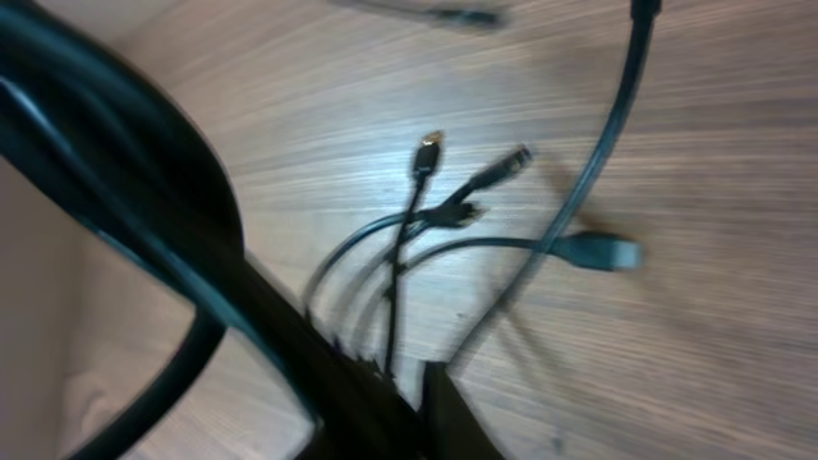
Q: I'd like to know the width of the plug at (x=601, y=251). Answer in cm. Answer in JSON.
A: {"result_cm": 2.1}
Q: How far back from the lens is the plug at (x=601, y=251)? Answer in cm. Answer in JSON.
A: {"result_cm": 22.9}
